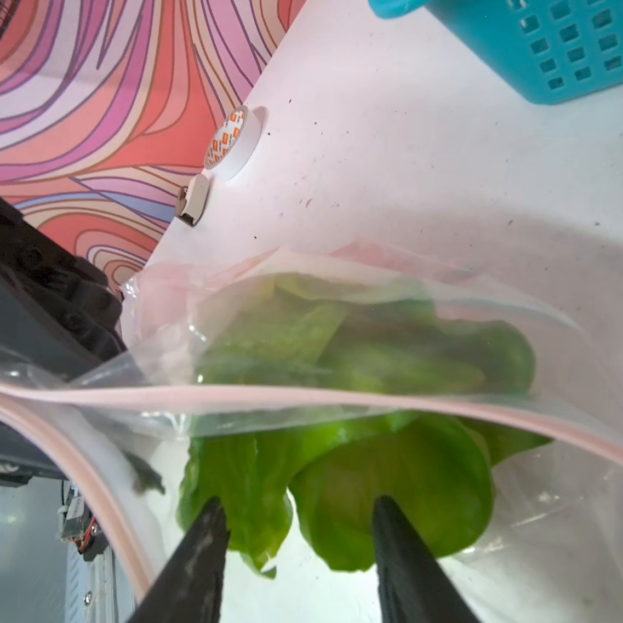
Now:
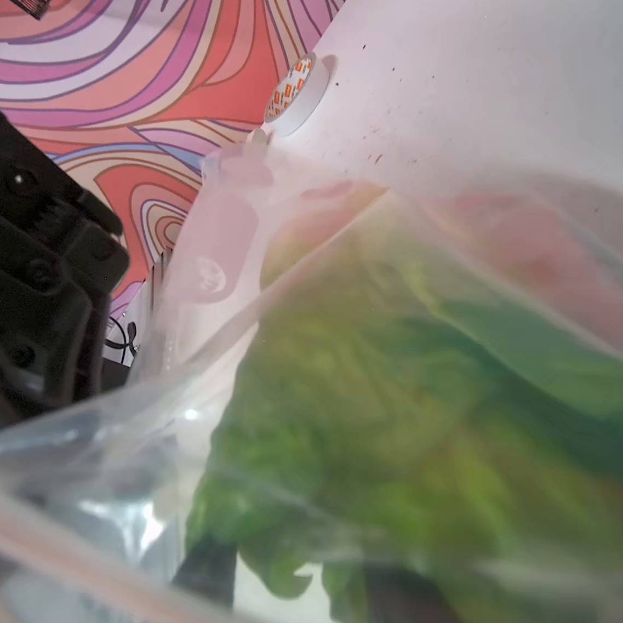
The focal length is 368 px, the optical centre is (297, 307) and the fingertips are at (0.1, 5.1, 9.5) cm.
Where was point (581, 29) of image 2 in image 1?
[452, 100]
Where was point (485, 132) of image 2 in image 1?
[389, 181]
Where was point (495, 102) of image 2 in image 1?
[395, 156]
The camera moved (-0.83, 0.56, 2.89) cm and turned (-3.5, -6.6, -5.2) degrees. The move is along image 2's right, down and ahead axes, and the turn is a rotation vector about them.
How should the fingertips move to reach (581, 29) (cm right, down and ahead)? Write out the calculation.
In image 1: (452, 100)
Lens distortion: small
Corrected for the turn = (452, 100) rotated by (3.5, 6.6, 5.2) degrees = (533, 74)
Disparity in x = 533 - 581 = -48 px
Pixels from centre = 533 - 297 = 236 px
Depth = (focal length · move right - pixels from centre · move ahead) / disparity = (368 · (-0.83) - 236 · 2.89) / (-48) = (-305.44 - 682.04) / (-48) = -987.48 / (-48) = 20.6 cm
Right of the camera ≈ 16.0 cm
Down from the camera ≈ -14.5 cm
From the fingertips = (right, down, depth) - fingertips = (16.0, -14.5, 20.6) - (0.1, 5.1, 9.5) = (15.9, -19.6, 11.1) cm
Between the fingers? no
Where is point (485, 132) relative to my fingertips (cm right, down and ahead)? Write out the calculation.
In image 1: (389, 181)
Lens distortion: small
Corrected for the turn = (389, 181) rotated by (3.5, 6.6, 5.2) degrees = (451, 161)
Disparity in x = 451 - 485 = -34 px
Pixels from centre = 451 - 297 = 154 px
Depth = (focal length · move right - pixels from centre · move ahead) / disparity = (368 · (-0.83) - 154 · 2.89) / (-34) = (-305.44 - 445.06) / (-34) = -750.5 / (-34) = 22.1 cm
Right of the camera ≈ 11.3 cm
Down from the camera ≈ -9.8 cm
From the fingertips = (right, down, depth) - fingertips = (11.3, -9.8, 22.1) - (0.1, 5.1, 9.5) = (11.2, -14.9, 12.6) cm
Between the fingers? no
